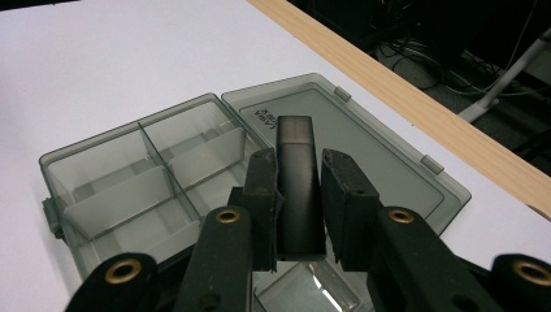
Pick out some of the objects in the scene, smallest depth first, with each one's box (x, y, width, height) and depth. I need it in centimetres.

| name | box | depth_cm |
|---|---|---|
| clear gray plastic box | [40, 74, 430, 237] | 18.9 |
| black cable | [461, 51, 38, 30] | 150.6 |
| black cable | [391, 55, 50, 36] | 162.6 |

